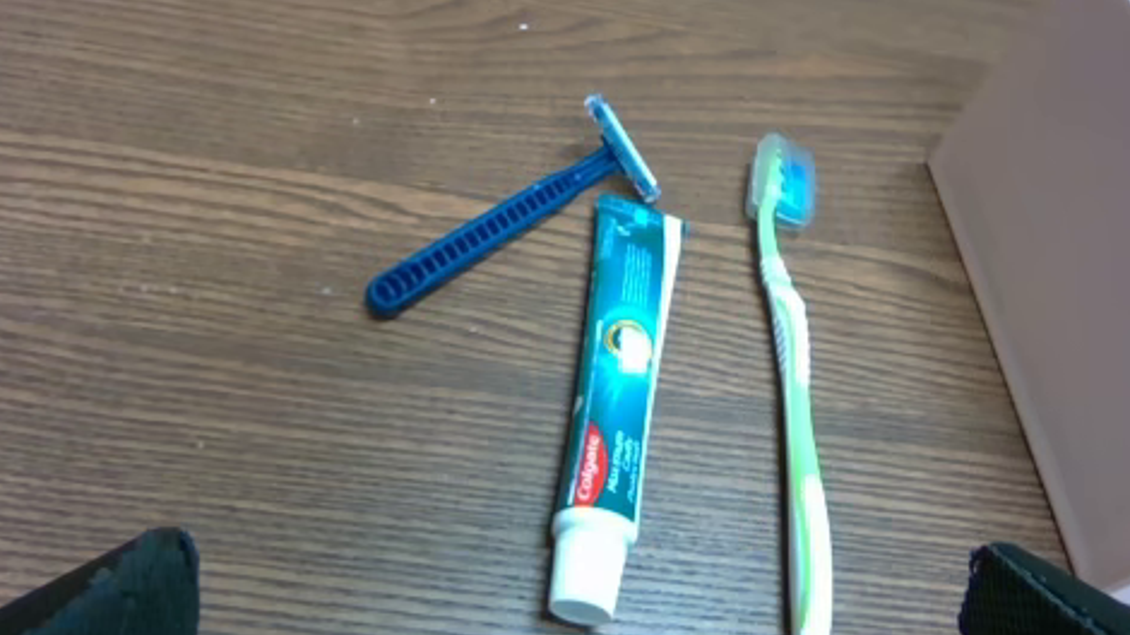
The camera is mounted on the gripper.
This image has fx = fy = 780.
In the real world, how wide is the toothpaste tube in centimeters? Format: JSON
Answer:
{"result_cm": 2.1}
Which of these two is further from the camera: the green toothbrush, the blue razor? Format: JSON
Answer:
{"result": "green toothbrush"}
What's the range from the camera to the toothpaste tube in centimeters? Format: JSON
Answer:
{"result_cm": 26.6}
